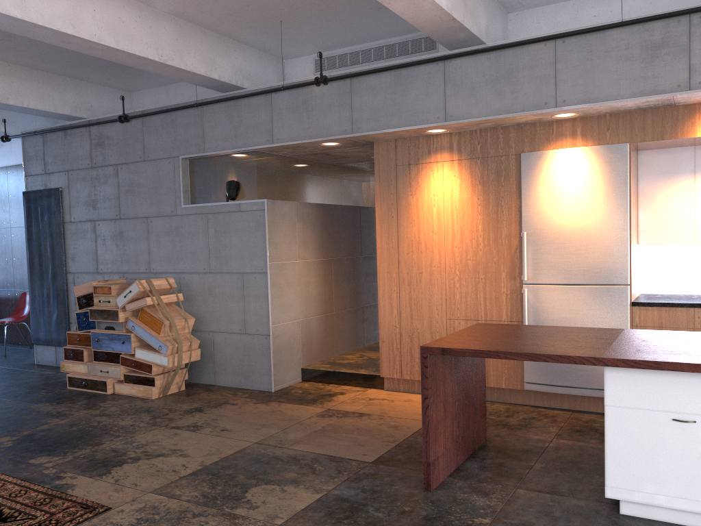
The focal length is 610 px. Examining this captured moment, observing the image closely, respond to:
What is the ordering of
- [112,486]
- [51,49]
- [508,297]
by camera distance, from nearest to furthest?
[112,486], [508,297], [51,49]

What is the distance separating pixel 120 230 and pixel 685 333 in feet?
21.7

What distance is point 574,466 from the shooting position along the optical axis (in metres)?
4.33

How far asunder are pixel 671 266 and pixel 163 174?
228 inches

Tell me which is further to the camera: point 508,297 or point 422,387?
point 508,297

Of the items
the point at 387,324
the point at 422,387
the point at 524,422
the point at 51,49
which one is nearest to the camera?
the point at 422,387

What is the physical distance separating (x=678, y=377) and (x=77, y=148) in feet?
25.5

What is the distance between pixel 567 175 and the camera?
552 cm

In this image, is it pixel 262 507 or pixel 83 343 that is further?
pixel 83 343

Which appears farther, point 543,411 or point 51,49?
point 51,49

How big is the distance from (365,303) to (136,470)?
452 cm

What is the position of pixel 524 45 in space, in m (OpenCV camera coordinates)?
(1.27, -1.98, 5.21)

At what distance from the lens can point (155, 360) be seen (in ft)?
21.6

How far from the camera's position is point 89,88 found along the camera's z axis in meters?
8.43

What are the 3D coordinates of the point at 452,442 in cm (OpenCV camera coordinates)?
(54, 118, 429)

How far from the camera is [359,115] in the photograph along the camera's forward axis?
6.03m

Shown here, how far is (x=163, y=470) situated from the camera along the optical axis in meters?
4.49

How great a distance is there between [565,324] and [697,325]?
1077mm

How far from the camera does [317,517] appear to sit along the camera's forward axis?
365 centimetres

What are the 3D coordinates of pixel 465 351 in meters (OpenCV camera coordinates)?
(0.56, 0.47, 3.79)

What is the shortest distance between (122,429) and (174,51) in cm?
372

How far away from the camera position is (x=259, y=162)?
6.88 metres

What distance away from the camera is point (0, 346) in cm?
1065
